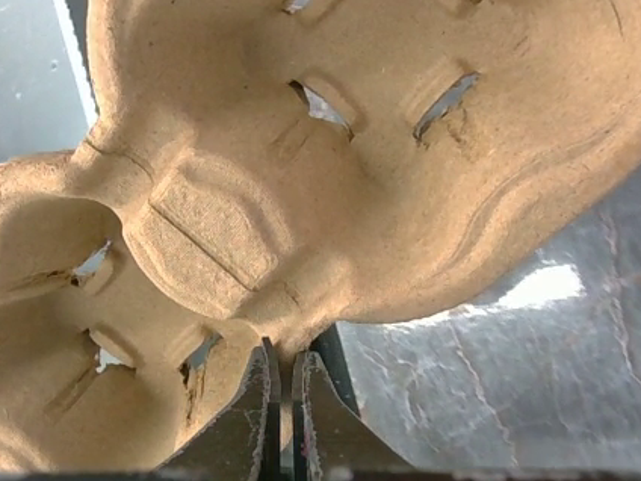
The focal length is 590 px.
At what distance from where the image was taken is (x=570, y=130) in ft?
0.388

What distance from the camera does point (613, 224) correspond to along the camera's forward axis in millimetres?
243

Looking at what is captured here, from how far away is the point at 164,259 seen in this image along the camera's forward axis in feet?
0.448

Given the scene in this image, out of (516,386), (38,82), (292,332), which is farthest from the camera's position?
(38,82)

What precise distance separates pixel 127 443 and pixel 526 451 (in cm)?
18.7

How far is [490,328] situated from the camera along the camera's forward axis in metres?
0.276

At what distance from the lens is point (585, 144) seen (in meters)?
0.116

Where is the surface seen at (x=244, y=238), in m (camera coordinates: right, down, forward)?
(-0.017, 0.000, 0.131)

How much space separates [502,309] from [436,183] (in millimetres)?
152

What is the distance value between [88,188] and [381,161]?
70 millimetres

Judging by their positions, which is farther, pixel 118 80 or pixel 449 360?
pixel 449 360

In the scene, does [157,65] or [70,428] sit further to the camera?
[70,428]

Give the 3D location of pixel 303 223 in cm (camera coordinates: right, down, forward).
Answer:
(-0.4, -0.4, 13.3)

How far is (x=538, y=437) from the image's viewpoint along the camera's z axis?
270mm

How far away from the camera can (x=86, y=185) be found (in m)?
0.134

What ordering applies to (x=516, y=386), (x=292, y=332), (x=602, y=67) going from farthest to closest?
(x=516, y=386)
(x=292, y=332)
(x=602, y=67)

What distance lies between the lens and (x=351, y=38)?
0.476 feet

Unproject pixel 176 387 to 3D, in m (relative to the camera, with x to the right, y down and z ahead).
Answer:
(-0.044, 0.045, 0.177)

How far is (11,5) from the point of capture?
1.424 feet

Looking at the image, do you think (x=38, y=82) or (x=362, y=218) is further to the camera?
(x=38, y=82)

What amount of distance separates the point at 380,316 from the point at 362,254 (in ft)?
0.048

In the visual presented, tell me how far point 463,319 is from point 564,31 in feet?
0.592
